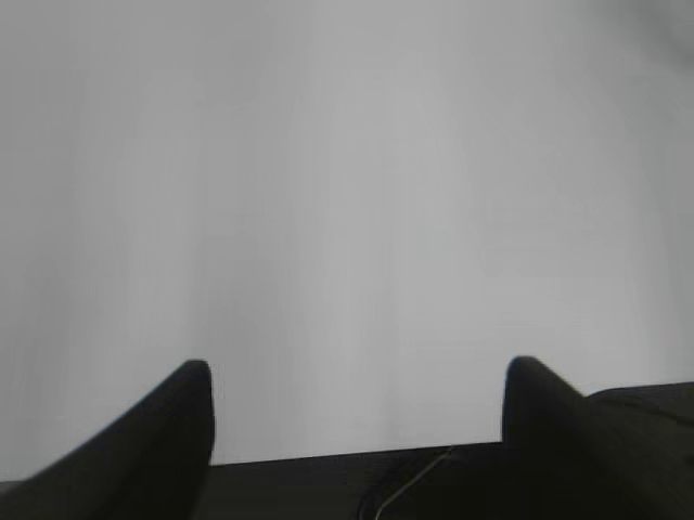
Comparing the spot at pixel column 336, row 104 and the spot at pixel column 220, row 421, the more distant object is the spot at pixel column 336, row 104.
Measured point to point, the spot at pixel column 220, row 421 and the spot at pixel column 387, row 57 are 0.267 m apart.
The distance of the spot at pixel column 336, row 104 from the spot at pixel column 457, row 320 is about 0.168 m.
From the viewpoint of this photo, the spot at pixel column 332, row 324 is 0.338 m away.
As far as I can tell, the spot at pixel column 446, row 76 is 0.376 m from the camera.
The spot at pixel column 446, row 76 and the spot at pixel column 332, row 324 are 0.191 m apart.
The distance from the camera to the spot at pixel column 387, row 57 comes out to 0.380 m.
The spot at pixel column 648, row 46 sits 0.380 m from the camera.
